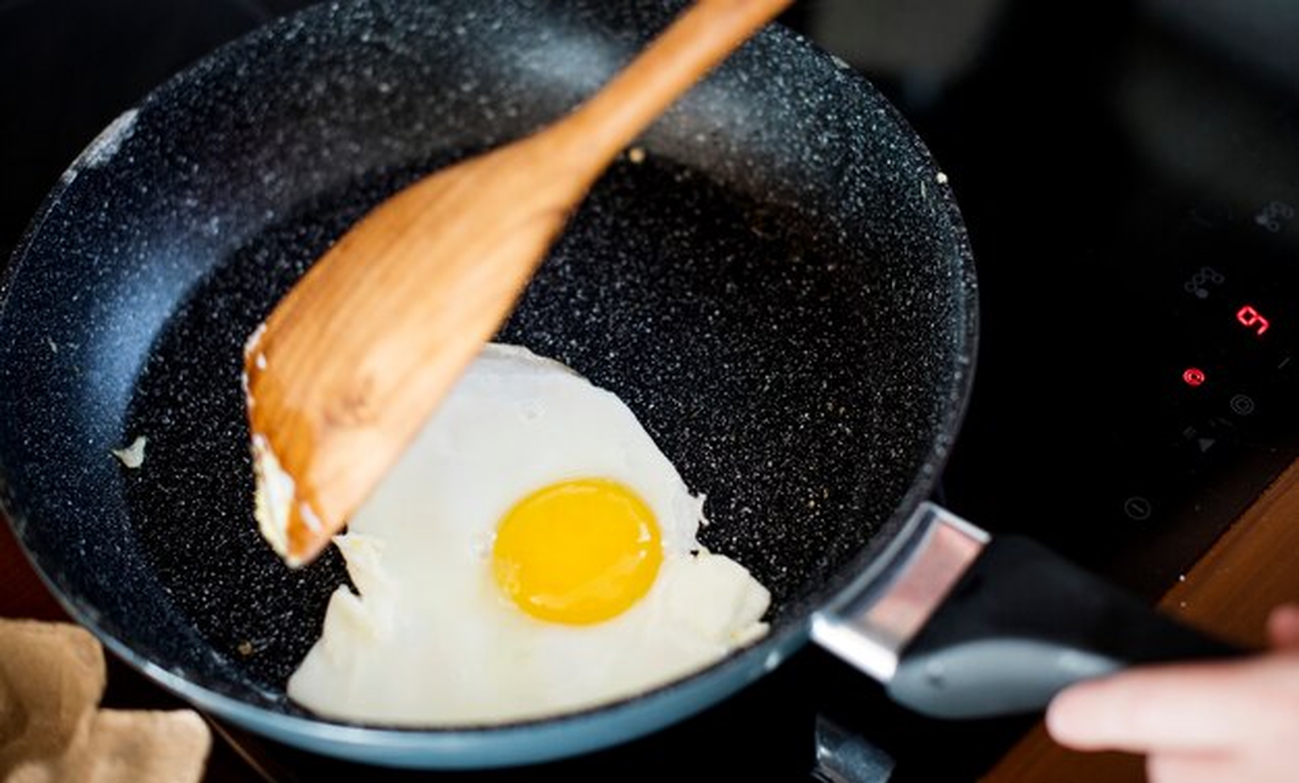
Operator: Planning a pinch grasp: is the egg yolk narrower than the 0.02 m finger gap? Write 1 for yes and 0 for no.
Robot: 0
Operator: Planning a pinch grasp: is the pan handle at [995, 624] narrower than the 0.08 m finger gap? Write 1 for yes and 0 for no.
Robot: 1
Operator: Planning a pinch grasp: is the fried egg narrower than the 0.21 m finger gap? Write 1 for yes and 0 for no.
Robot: 1
